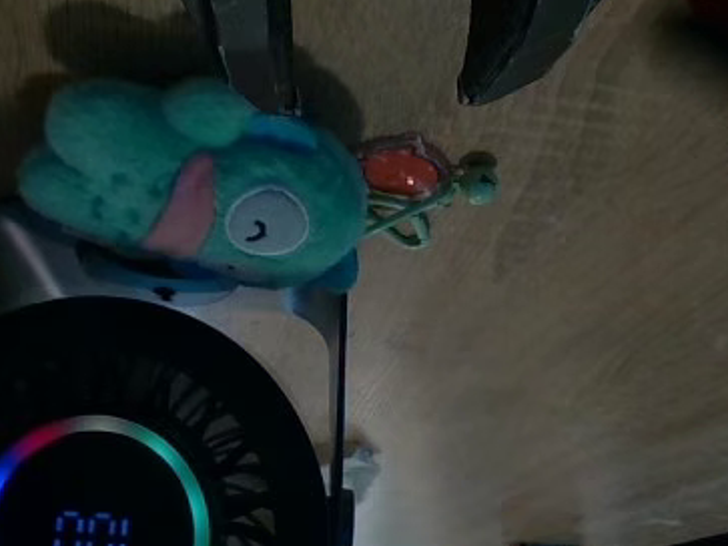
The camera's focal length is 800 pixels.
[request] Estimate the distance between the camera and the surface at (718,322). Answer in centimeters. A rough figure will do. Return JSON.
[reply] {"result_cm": 39}
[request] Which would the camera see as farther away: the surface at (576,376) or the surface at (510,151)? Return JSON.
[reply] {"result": "surface at (576,376)"}
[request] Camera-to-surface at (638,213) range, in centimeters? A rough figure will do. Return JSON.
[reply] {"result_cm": 30}
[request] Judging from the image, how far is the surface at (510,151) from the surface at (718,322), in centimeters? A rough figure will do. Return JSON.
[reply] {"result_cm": 18}
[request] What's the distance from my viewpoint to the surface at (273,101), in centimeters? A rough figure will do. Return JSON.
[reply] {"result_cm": 10}
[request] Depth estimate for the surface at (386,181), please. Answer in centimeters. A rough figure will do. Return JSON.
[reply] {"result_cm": 27}
